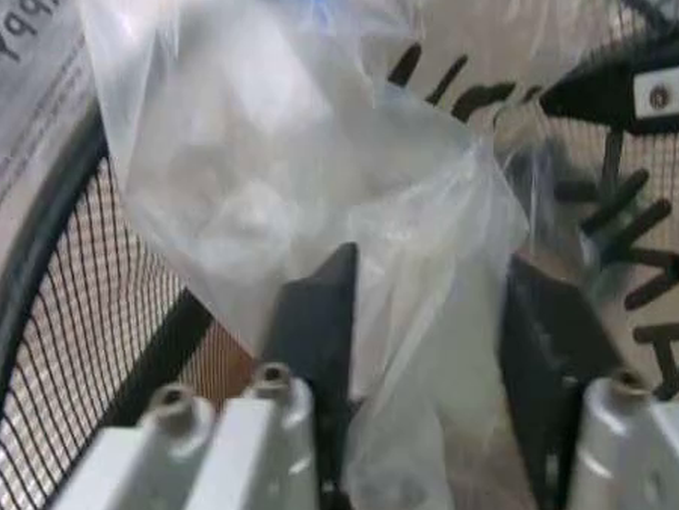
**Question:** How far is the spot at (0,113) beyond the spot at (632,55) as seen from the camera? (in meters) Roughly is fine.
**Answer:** How much farther the spot at (0,113) is than the spot at (632,55) from the camera: 0.14 m.

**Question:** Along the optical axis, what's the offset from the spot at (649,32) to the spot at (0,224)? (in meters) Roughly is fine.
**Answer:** Along the viewing axis, the spot at (0,224) lies beyond the spot at (649,32) by 0.14 m.

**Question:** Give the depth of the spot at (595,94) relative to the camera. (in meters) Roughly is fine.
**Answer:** From the viewpoint of this photo, the spot at (595,94) is 0.16 m away.

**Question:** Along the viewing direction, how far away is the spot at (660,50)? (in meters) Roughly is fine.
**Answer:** In this image, the depth of the spot at (660,50) is roughly 0.14 m.

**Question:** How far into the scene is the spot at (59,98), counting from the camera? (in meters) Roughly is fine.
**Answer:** The spot at (59,98) lies at roughly 0.31 m from the camera.

